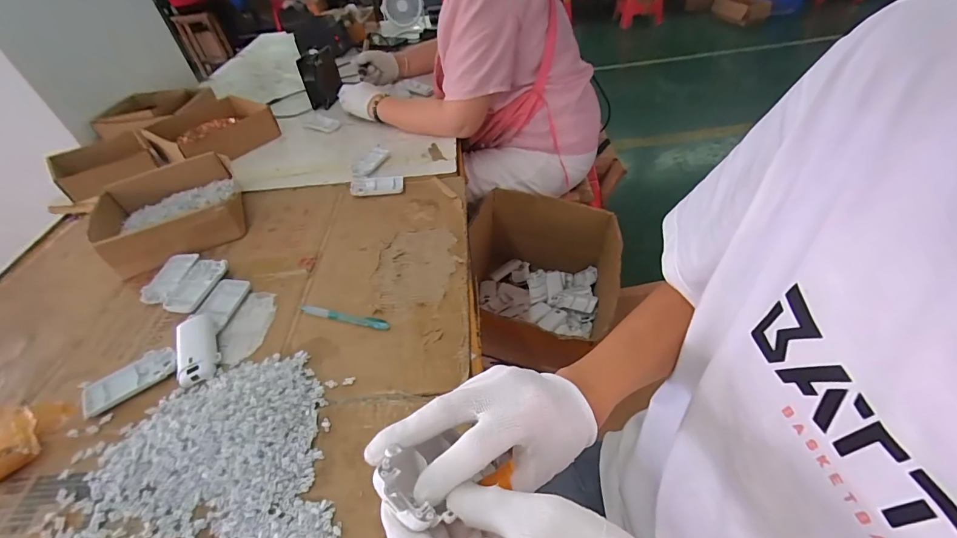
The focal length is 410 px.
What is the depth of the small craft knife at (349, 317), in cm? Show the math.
Edge pixels: (300, 310), (390, 326)
Physical size across the view ~ 12.1 cm
Size in the image = sqrt((390 - 300)**2 + (326 - 310)**2) = 91 px
Distance = focal length * physical size / size in the image = 410 * 12.1 / 91 = 54.5 cm
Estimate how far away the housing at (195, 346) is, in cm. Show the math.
Edge pixels: (195, 314), (196, 383)
Physical size across the view ~ 8.6 cm
Size in the image = sqrt((196 - 195)**2 + (383 - 314)**2) = 69 px
Distance = focal length * physical size / size in the image = 410 * 8.6 / 69 = 51.1 cm
